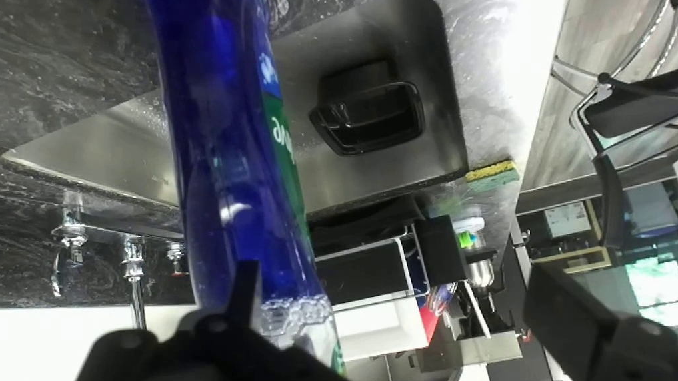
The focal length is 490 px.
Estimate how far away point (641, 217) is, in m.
5.35
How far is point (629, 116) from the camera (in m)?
1.77
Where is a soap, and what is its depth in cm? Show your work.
Pixel: (233, 176)
Edge pixels: (177, 183), (293, 160)
Size in pixels = √((293 − 177)² + (183 − 160)²) = 118 px
Actual size ≈ 4.9 cm
Depth = focal length × actual size / size in pixels = 490 × 4.9 / 118 = 20.3 cm
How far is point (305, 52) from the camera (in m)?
0.61
